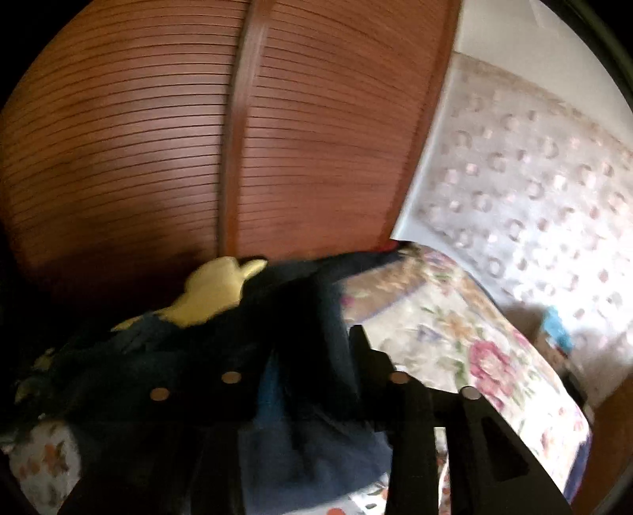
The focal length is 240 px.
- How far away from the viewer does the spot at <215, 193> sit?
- 57.1 centimeters
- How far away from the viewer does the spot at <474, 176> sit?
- 136.4 centimeters
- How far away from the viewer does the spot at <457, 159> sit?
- 143.4 centimeters
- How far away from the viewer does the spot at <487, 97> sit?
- 105.5 centimeters
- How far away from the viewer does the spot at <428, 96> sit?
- 69.7 centimeters
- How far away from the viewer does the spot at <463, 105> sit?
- 123.1 centimeters
